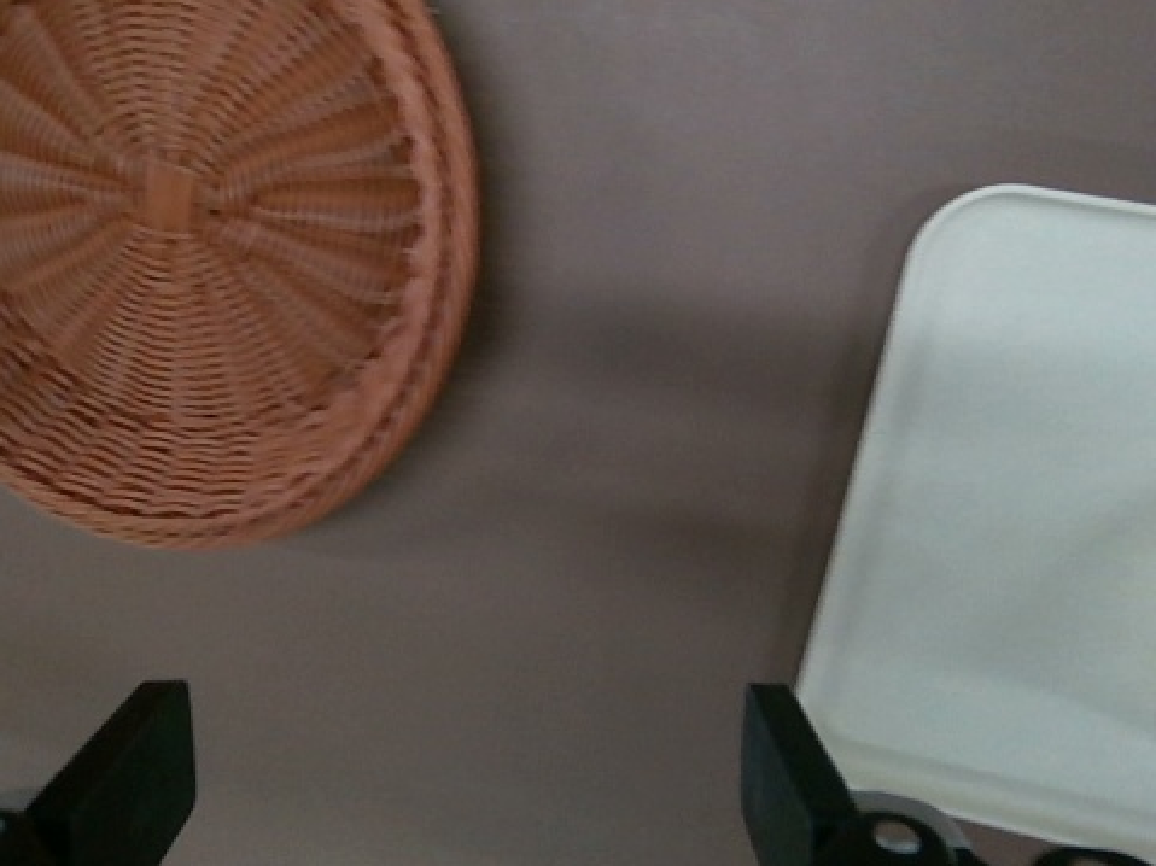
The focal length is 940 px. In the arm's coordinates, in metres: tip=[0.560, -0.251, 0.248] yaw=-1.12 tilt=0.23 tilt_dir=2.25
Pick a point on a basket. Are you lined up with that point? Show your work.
Basket: at (148, 153)
Where the gripper would land: (639, 394)
Gap right in the image ≈ -0.217 m
Gap up in the image ≈ 0.104 m
Image right, in the arm's axes = (cos(yaw), sin(yaw)) = (cos(-1.12), sin(-1.12)) = (0.436, -0.900)
Image up, in the arm's axes = (-sin(yaw), cos(yaw)) = (0.900, 0.436)
Move = gap right * image right + gap up * image up = -0.217 * (0.436, -0.900) + 0.104 * (0.900, 0.436) = (-0.001, 0.241) m
New position = tip + move = (0.560, -0.251) + (-0.001, 0.241) = (0.559, -0.010) m
Distance to move = sqrt((-0.001)^2 + 0.241^2) = 0.241 m
Lined up (within 0.02 m)? 0.241 >= 0.02, so no
